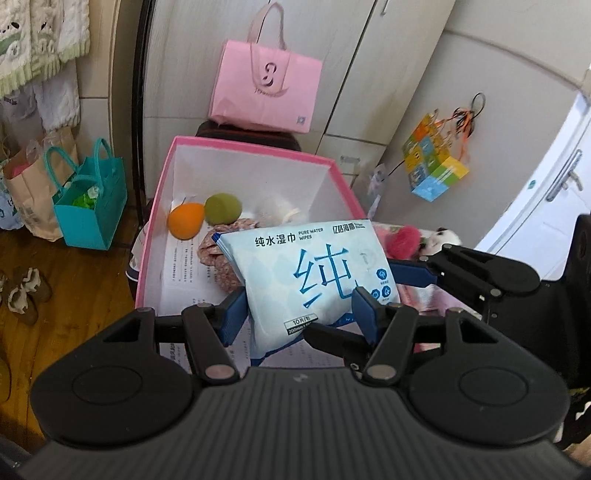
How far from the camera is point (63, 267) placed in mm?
784

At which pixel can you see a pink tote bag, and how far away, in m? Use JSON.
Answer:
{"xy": [264, 92], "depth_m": 0.756}

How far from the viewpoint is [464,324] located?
79 mm

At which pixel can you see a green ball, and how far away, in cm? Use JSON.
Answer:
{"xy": [222, 209], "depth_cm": 32.7}

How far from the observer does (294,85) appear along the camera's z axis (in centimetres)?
77.2

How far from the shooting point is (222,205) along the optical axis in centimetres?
32.7

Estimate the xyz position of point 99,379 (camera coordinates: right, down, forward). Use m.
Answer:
(-0.049, 0.038, 0.047)

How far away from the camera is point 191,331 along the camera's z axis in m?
0.08

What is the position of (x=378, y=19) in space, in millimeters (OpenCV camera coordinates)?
(284, -741, 741)

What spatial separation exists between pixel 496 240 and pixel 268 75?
898 millimetres

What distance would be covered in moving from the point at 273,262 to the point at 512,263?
16.9cm

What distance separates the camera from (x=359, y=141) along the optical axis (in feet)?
3.77

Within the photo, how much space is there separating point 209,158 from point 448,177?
780 millimetres

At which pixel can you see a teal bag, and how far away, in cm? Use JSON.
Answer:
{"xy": [92, 199], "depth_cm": 70.8}

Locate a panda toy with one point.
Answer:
(441, 238)

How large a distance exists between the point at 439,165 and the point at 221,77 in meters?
0.72

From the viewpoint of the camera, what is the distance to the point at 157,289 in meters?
0.23

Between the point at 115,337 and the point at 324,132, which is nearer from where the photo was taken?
the point at 115,337

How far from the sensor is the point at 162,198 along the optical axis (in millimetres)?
240

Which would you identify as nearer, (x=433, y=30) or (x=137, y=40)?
(x=137, y=40)

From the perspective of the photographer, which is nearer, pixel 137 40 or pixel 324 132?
pixel 137 40

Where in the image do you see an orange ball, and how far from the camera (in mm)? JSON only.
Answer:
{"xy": [185, 221], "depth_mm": 300}

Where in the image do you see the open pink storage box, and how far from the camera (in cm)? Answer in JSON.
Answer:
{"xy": [255, 174], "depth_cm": 33.8}
